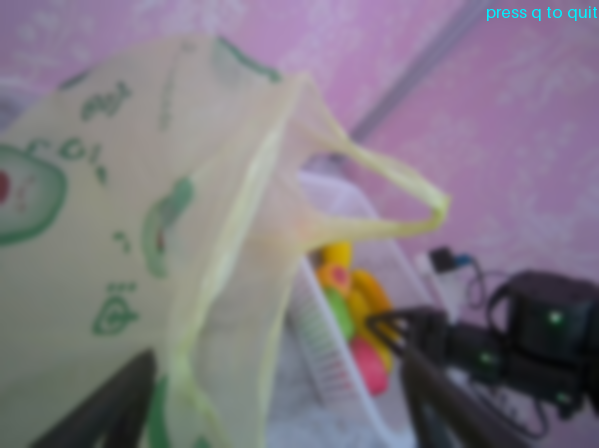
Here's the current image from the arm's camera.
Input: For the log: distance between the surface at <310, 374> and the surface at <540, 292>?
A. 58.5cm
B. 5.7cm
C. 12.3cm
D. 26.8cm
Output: D. 26.8cm
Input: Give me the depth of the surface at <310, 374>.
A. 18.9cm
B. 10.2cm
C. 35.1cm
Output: C. 35.1cm
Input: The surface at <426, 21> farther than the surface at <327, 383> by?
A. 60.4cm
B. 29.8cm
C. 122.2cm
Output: B. 29.8cm
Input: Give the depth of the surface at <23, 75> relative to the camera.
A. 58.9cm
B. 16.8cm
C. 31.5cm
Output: C. 31.5cm
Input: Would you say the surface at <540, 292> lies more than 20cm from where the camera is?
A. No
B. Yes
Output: B. Yes
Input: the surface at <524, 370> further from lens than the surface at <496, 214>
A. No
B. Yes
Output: A. No
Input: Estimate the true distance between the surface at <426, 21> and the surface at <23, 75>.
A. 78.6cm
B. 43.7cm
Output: A. 78.6cm
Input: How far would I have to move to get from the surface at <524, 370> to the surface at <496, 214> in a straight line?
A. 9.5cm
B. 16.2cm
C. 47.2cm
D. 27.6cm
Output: C. 47.2cm
